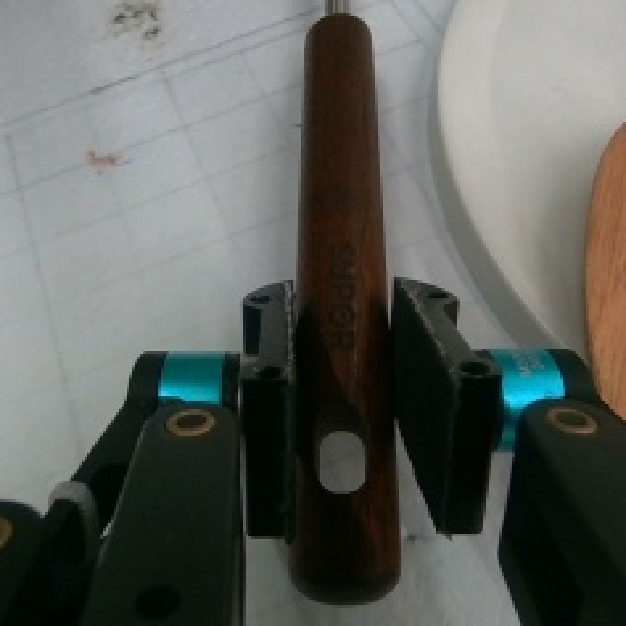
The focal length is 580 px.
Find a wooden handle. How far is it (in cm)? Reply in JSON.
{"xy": [344, 550], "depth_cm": 8.1}
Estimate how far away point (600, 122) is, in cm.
13.2
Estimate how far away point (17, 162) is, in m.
0.16
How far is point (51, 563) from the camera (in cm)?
5.1
